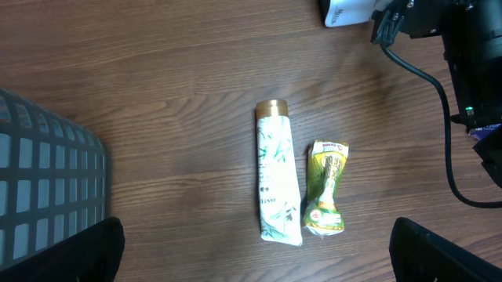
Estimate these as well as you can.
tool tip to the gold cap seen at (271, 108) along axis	29 cm.
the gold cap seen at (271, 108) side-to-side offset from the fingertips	Right 3 cm.
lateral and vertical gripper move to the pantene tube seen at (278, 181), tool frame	Right 4 cm / down 14 cm.
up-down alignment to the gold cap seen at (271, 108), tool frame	Down 5 cm.
